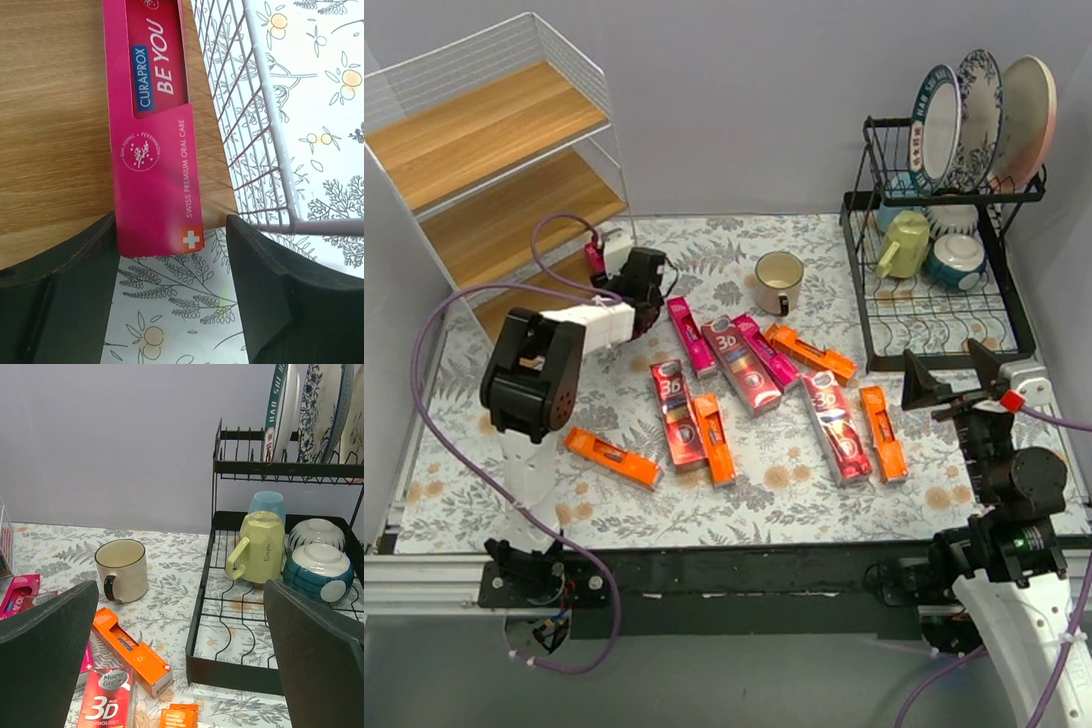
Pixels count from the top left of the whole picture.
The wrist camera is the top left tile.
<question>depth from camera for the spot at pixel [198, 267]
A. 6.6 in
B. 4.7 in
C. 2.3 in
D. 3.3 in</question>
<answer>A</answer>
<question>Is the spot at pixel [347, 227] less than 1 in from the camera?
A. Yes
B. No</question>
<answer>B</answer>
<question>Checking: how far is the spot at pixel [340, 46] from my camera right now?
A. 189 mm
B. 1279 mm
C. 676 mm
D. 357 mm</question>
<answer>A</answer>
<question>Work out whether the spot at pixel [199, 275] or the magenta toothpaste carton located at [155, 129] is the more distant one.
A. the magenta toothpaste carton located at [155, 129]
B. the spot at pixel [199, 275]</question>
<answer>B</answer>
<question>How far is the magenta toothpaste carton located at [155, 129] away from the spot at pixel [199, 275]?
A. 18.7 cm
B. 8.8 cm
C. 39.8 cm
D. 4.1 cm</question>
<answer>B</answer>
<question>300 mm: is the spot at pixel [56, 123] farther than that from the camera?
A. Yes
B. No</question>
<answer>B</answer>
